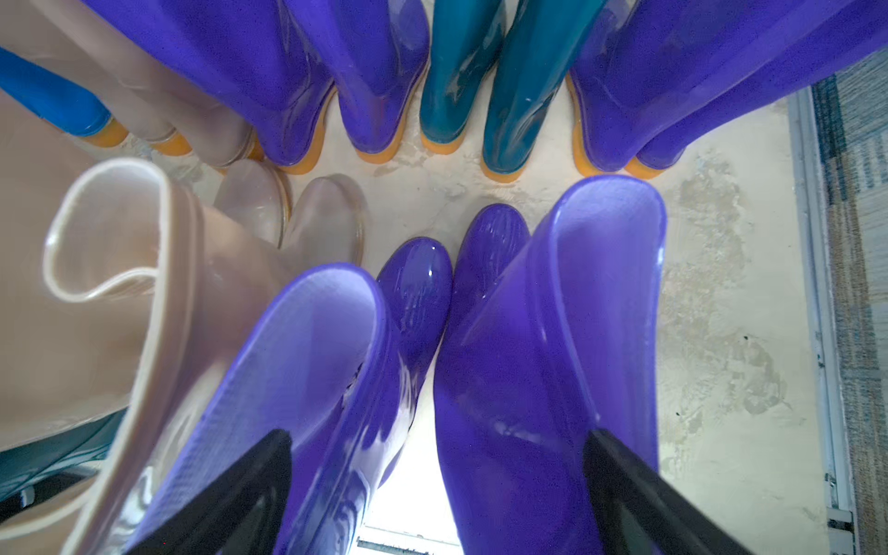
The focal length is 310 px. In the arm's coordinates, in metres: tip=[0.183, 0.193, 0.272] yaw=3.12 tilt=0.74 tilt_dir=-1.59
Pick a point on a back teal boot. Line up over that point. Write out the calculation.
Back teal boot: at (470, 21)
Going straight down, the gripper lands at: (441, 393)
Error right in the image ≈ 0.021 m
Error up in the image ≈ 0.254 m
Image right, in the arm's axes = (cos(yaw), sin(yaw)) = (cos(3.12), sin(3.12)) = (-1.000, 0.022)
Image up, in the arm's axes = (-sin(yaw), cos(yaw)) = (-0.022, -1.000)
Move = error right * image right + error up * image up = 0.021 * (-1.000, 0.022) + 0.254 * (-0.022, -1.000) = (-0.027, -0.254) m
New position = tip + move = (0.183, 0.193) + (-0.027, -0.254) = (0.156, -0.061) m
Length of the move = sqrt((-0.027)^2 + (-0.254)^2) = 0.255 m
Lined up already (within 0.02 m)? 0.255 >= 0.02, so no
